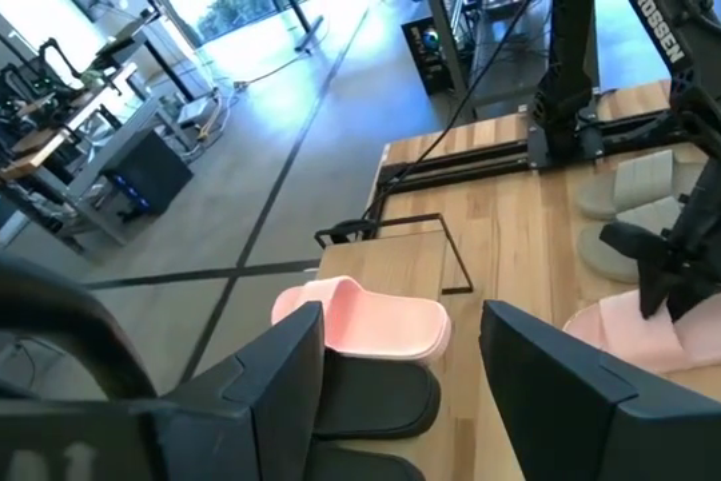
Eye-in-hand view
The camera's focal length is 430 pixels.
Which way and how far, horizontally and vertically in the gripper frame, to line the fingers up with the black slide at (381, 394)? Right by 0.6cm; down by 24.3cm.
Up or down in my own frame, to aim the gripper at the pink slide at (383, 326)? Down.
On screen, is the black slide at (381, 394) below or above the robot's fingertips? Below.
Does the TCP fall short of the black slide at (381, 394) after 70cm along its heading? No.
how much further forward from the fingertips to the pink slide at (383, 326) 34.7cm.
